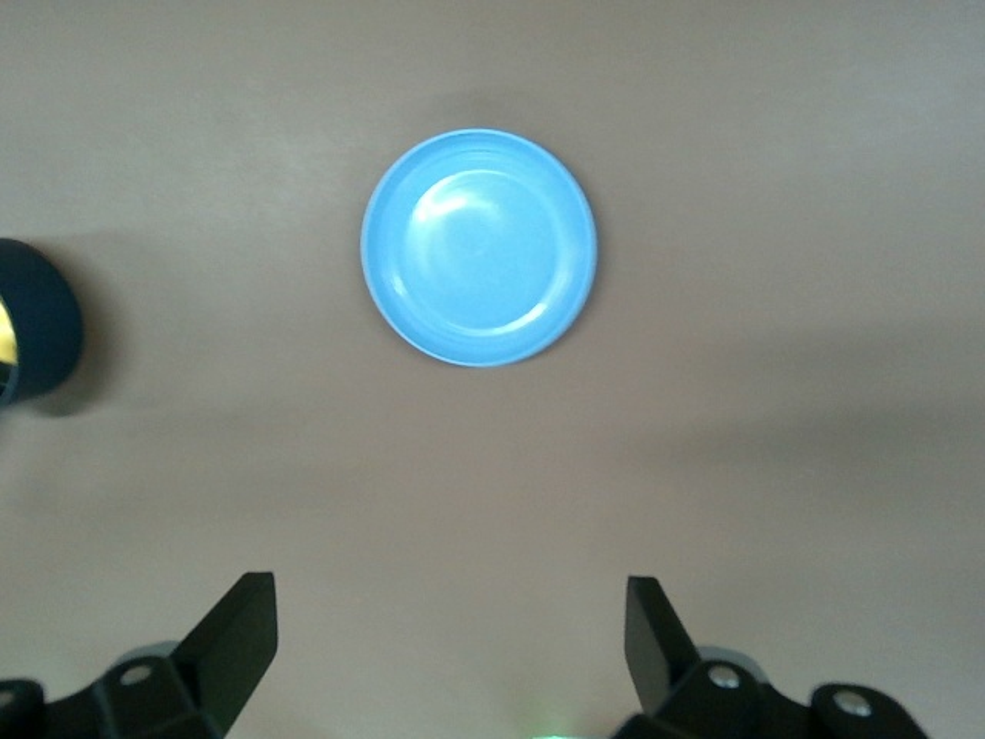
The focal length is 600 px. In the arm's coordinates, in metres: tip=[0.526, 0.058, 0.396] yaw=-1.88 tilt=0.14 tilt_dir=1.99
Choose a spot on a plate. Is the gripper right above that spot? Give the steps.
Plate: pixel (477, 224)
Going straight down, the gripper lands at: (523, 350)
Gap right in the image: about -0.041 m
Gap up in the image: about 0.112 m
Image right, in the arm's axes = (cos(yaw), sin(yaw)) = (cos(-1.88), sin(-1.88)) = (-0.304, -0.953)
Image up, in the arm's axes = (-sin(yaw), cos(yaw)) = (0.953, -0.304)
Move = gap right * image right + gap up * image up = -0.041 * (-0.304, -0.953) + 0.112 * (0.953, -0.304) = (0.119, 0.005) m
New position = tip + move = (0.526, 0.058) + (0.119, 0.005) = (0.645, 0.063) m
Length of the move = sqrt(0.119^2 + 0.005^2) = 0.119 m
Lined up (within 0.02 m)? 0.119 >= 0.02, so no
